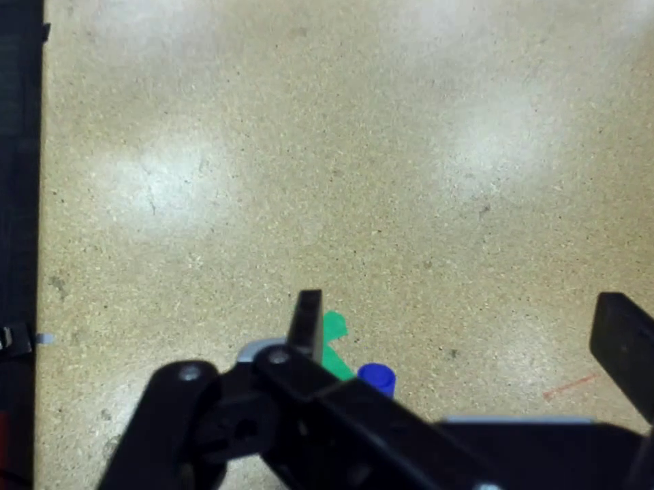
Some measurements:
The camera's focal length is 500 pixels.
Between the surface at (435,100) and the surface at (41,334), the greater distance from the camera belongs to the surface at (435,100).
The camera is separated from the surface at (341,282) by 37.5 cm.
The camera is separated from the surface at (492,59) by 46.4 cm.
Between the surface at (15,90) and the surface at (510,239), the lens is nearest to the surface at (510,239).
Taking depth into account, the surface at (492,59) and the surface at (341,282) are 26.7 cm apart.
